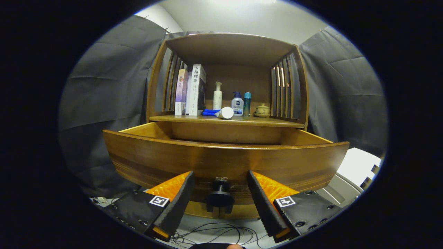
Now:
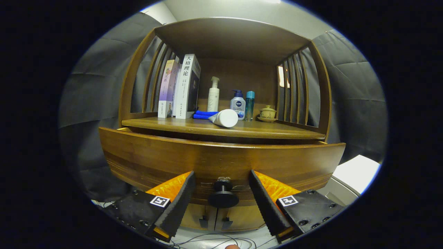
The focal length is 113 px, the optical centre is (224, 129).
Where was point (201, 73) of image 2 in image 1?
[207, 78]
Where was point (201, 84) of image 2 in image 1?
[207, 88]
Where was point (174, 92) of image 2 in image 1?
[186, 95]
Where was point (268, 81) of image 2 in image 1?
[264, 82]
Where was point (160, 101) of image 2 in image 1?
[176, 102]
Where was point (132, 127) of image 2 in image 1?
[159, 121]
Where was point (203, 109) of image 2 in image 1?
[210, 108]
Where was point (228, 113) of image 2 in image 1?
[227, 110]
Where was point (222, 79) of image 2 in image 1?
[224, 83]
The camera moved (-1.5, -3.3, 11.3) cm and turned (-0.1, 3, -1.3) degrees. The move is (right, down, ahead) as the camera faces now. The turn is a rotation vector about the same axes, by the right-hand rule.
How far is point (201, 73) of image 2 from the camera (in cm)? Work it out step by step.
Match in image 1: (207, 78)
Lens distortion: too large to triangulate
Depth ≈ 51.3 cm
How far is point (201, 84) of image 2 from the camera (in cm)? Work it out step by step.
Match in image 1: (207, 88)
Lens distortion: too large to triangulate
Depth ≈ 52.1 cm
